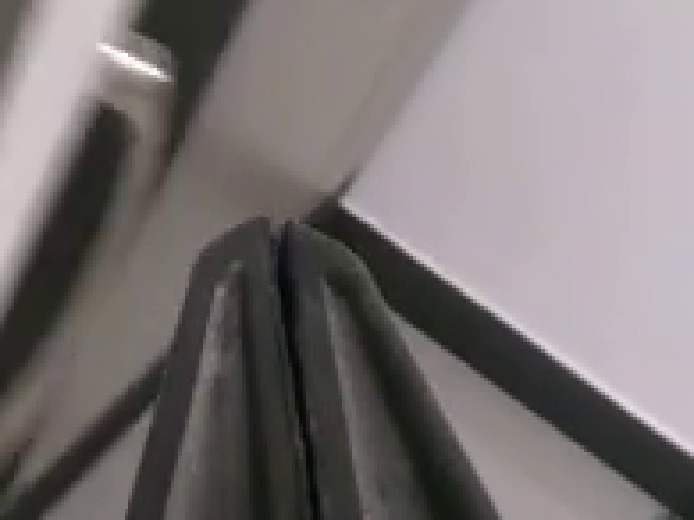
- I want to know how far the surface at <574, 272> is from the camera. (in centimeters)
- approximately 135.1 cm
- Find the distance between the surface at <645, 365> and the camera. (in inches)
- approximately 54.1 in
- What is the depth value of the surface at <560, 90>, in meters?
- approximately 1.271 m
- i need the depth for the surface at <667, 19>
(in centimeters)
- approximately 121.6 cm
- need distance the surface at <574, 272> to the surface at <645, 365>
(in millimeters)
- approximately 136 mm
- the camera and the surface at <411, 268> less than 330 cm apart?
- yep
